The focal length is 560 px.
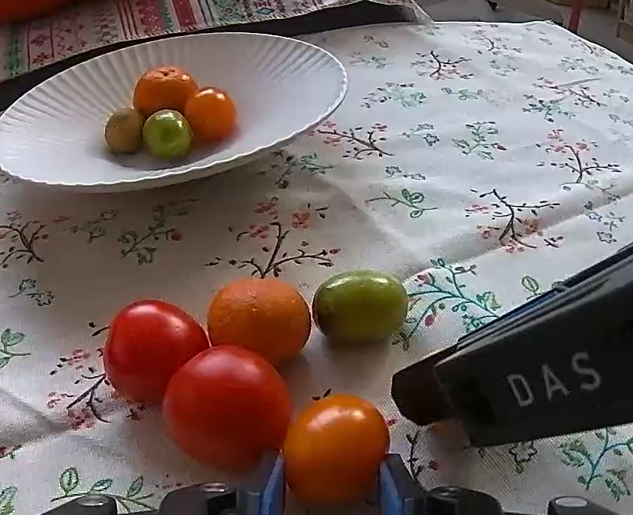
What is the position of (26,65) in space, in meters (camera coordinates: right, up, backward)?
(-0.235, 0.164, -0.398)

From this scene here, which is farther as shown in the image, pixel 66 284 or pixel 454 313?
pixel 66 284

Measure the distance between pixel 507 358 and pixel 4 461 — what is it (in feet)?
0.580

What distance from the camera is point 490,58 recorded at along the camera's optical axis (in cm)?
45.1

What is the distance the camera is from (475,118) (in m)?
0.361

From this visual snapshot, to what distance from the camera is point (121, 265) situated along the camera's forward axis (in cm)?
25.1

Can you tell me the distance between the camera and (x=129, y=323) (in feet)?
0.605

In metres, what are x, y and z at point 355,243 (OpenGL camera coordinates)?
(0.017, 0.006, -0.253)

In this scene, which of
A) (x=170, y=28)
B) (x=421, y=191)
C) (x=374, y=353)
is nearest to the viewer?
(x=374, y=353)

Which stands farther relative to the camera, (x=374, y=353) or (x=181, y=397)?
(x=374, y=353)

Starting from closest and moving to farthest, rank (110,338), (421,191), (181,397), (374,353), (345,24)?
(181,397) < (110,338) < (374,353) < (421,191) < (345,24)

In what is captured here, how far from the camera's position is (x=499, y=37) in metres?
0.509

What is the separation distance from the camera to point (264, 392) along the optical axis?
16.4 centimetres

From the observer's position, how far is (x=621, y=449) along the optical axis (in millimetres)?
163

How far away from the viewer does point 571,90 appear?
1.337 feet

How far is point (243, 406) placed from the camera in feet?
0.528

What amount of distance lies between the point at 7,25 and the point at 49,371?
40.0cm

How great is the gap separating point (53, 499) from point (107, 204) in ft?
0.553

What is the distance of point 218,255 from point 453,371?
170 mm

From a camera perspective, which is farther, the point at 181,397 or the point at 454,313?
the point at 454,313

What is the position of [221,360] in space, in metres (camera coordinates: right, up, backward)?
(-0.029, -0.031, -0.168)

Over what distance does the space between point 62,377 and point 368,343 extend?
12.1cm

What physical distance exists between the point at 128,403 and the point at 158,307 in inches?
1.50
